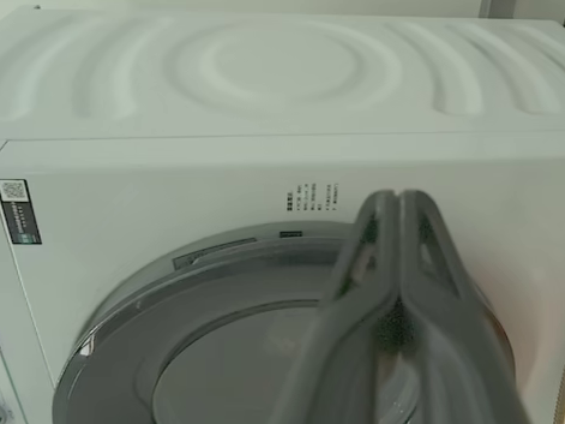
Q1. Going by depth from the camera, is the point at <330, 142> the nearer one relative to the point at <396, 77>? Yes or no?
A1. Yes.

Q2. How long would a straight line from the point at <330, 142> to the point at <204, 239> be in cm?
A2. About 14.3 centimeters.

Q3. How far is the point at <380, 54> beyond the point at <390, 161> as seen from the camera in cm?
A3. About 19.3 centimeters.

